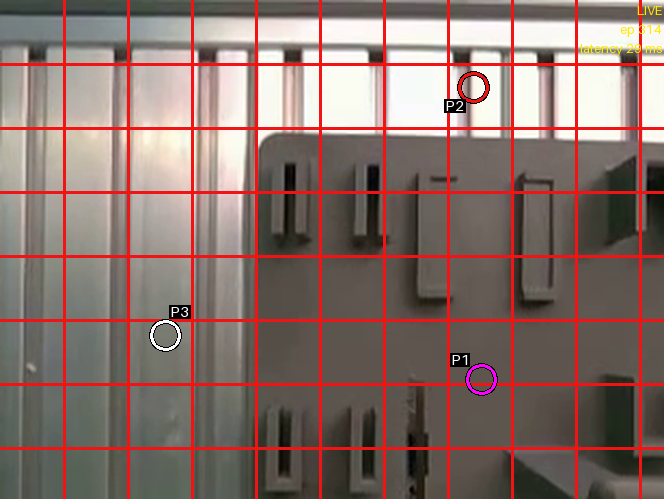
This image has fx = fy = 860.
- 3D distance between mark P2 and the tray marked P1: 5.4 inches
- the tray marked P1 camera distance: 15.2 inches
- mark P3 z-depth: 15.5 inches
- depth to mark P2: 16.0 inches
